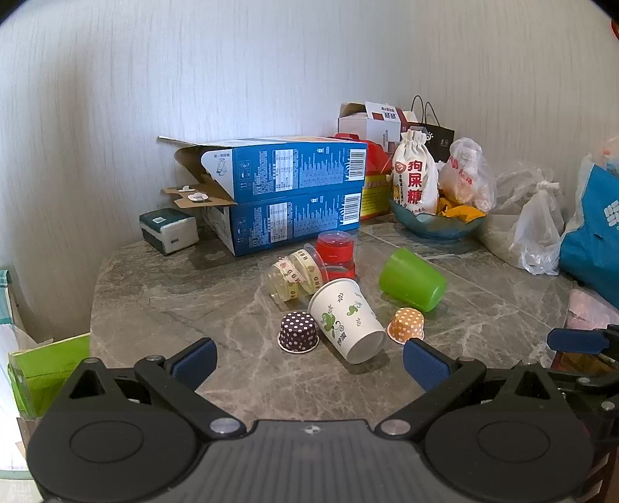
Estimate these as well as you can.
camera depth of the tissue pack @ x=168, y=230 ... 21in
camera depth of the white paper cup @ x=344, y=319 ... 12in
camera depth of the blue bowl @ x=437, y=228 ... 23in
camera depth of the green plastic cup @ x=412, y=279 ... 15in
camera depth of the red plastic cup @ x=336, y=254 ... 17in
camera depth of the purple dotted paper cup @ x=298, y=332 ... 13in
